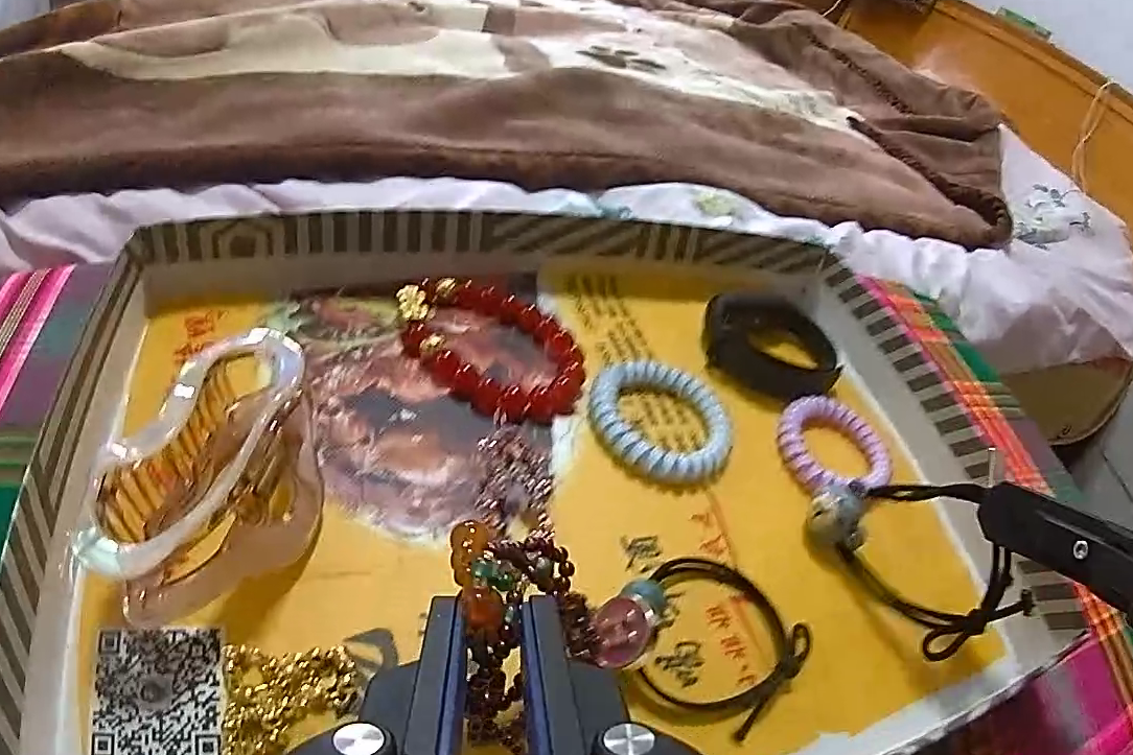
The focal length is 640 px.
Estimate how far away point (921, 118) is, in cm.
84.6
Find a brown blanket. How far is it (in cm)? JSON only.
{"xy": [223, 63], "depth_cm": 55.1}
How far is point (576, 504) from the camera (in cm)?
19.6
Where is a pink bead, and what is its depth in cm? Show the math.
Location: (623, 623)
Opposite edges: (618, 596), (625, 666)
Apparent size = √((625 − 618)² + (666 − 596)²) = 70 px
Physical size ≈ 1.8 cm
Depth = focal length × physical size ÷ apparent size = 640 × 1.8 ÷ 70 = 16.5 cm
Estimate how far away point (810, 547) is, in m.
0.198
